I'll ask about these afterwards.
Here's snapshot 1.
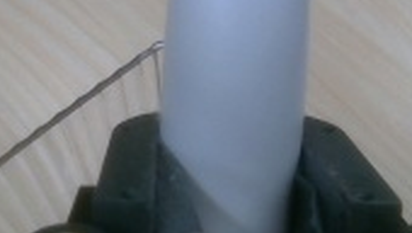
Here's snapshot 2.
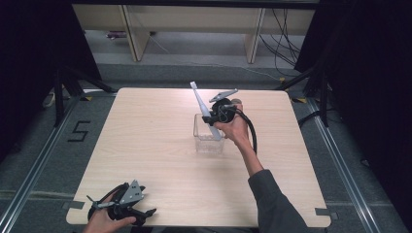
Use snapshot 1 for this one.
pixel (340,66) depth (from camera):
0.28 m.
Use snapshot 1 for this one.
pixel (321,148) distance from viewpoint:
0.09 m.
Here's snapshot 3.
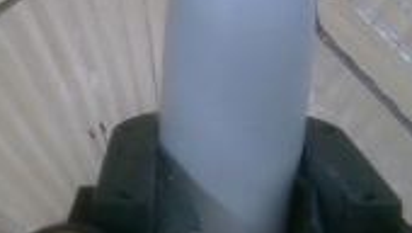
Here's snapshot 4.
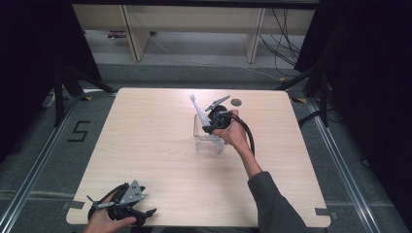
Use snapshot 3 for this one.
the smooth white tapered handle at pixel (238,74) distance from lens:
0.08 m.
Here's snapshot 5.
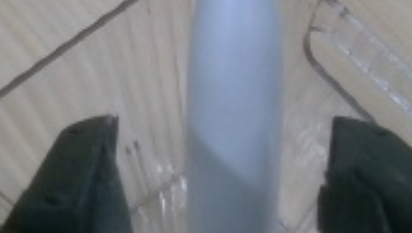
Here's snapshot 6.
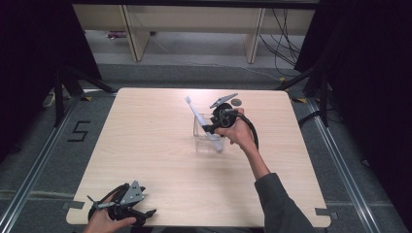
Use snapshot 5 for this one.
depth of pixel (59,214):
0.07 m.
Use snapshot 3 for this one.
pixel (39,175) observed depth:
0.19 m.
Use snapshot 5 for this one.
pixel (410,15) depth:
0.27 m.
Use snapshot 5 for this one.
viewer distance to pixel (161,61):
0.15 m.
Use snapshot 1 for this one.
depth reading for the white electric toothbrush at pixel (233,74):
0.08 m.
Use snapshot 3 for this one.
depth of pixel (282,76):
0.08 m.
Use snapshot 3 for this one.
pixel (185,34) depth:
0.08 m.
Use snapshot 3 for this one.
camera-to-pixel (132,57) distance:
0.21 m.
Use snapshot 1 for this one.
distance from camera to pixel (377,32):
0.30 m.
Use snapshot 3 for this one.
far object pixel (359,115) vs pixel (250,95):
Pixel (359,115).
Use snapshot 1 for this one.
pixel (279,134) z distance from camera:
0.09 m.
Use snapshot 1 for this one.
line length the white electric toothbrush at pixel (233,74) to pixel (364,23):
0.24 m.
